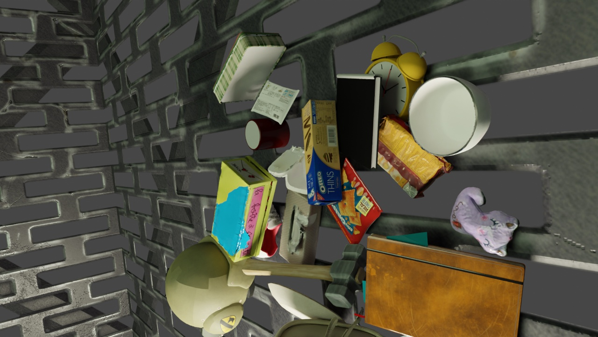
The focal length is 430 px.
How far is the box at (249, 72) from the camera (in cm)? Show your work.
Edges: (266, 33), (231, 102)
Actual size ≈ 18.7 cm
Size in pixels = √((266 - 231)² + (102 - 33)²) = 77 px
Distance = focal length × actual size / size in pixels = 430 × 18.7 / 77 = 104.4 cm
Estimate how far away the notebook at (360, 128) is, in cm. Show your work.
Edges: (359, 74), (356, 169)
Actual size ≈ 17.0 cm
Size in pixels = √((359 - 356)² + (169 - 74)²) = 95 px
Distance = focal length × actual size / size in pixels = 430 × 17.0 / 95 = 76.9 cm
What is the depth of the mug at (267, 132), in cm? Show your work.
Edges: (245, 134), (290, 134)
Actual size ≈ 10.9 cm
Size in pixels = 290 - 245 = 45 px
Distance = focal length × actual size / size in pixels = 430 × 10.9 / 45 = 104.2 cm
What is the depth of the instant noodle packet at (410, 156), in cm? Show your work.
Edges: (381, 119), (443, 174)
Actual size ≈ 13.6 cm
Size in pixels = √((443 - 381)² + (174 - 119)²) = 83 px
Distance = focal length × actual size / size in pixels = 430 × 13.6 / 83 = 70.5 cm
